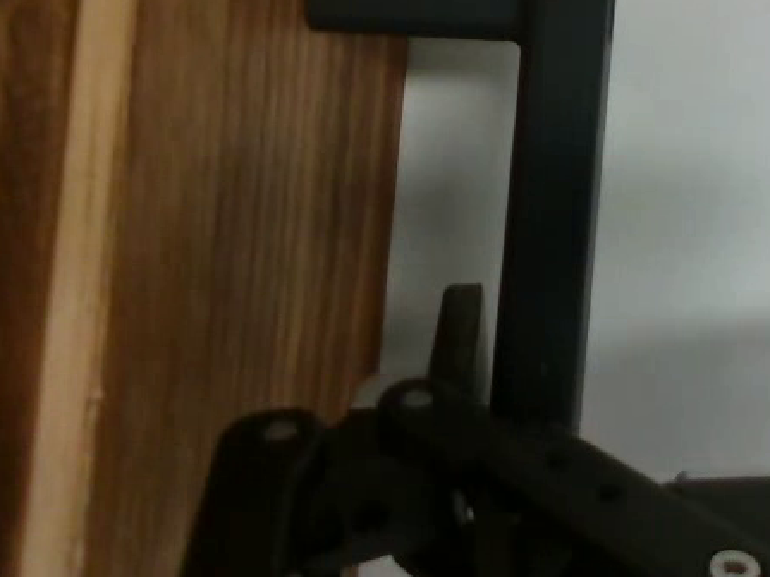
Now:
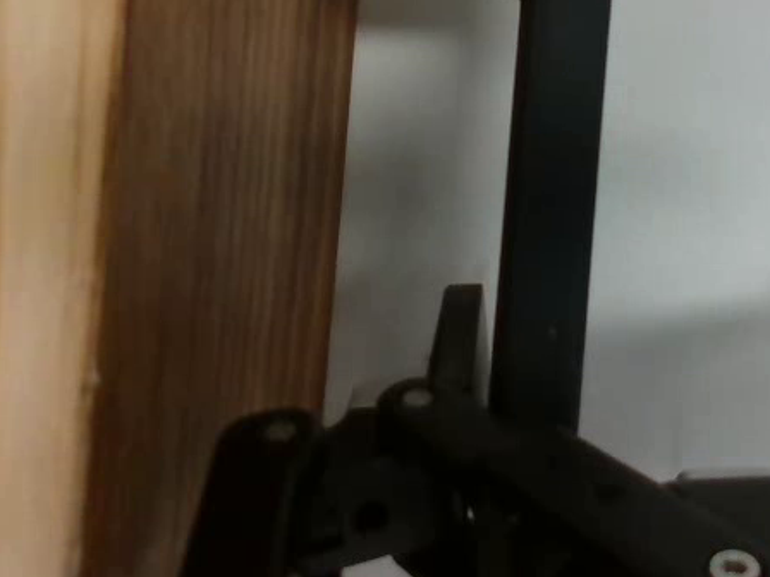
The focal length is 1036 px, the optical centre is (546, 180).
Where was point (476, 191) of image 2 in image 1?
out of view
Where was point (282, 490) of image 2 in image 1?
on the gripper
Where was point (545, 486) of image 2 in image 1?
on the gripper
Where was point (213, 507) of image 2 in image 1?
on the gripper
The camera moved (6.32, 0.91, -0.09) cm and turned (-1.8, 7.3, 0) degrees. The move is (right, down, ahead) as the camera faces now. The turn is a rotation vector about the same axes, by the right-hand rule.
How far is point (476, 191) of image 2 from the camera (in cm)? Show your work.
Match in image 1: out of view, so can't triangulate
Depth ~ 23.4 cm
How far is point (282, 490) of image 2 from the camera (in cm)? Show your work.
Match in image 1: it moves with the camera, so can't triangulate
Depth ~ 11.4 cm
